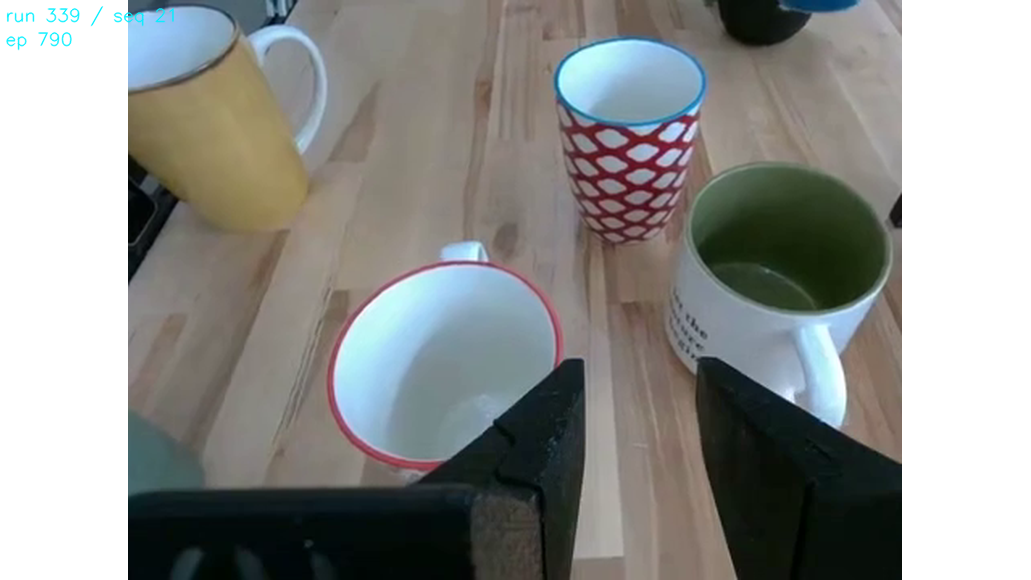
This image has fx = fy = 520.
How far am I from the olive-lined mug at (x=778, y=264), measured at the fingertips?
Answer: Right now, the olive-lined mug at (x=778, y=264) is 23.7cm from the gripper tips.
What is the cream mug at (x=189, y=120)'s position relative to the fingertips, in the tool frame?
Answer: Along the gripper's own axes, the cream mug at (x=189, y=120) is offset from the fingertips by 23.8cm left, 4.4cm up and 20.9cm forward.
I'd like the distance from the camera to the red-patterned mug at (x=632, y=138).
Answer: The range from the camera to the red-patterned mug at (x=632, y=138) is 27.0cm.
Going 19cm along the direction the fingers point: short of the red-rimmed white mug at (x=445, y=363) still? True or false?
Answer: False
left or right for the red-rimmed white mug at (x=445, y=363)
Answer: Aligning the TCP with the red-rimmed white mug at (x=445, y=363) requires a shift to the left.
